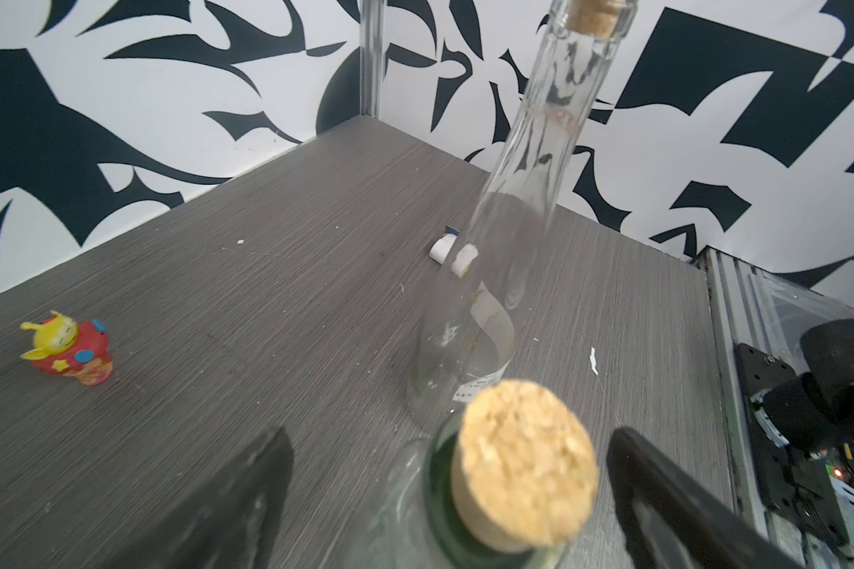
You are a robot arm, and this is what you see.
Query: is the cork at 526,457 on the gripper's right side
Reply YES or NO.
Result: YES.
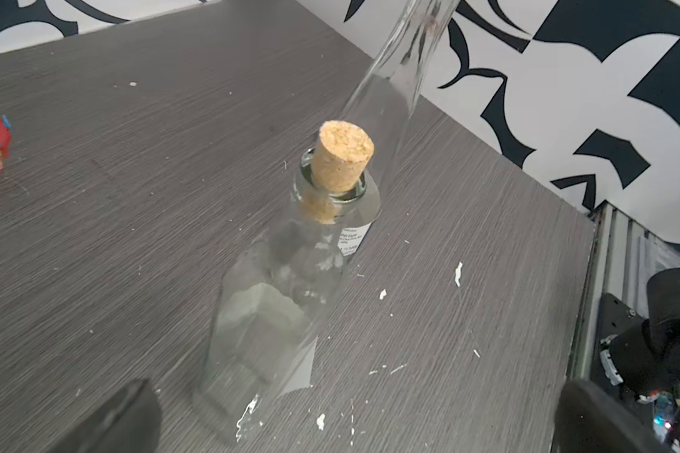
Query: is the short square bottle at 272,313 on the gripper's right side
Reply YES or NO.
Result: NO.
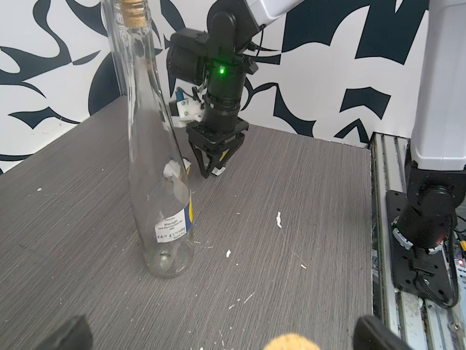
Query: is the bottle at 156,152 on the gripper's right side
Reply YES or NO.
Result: NO.
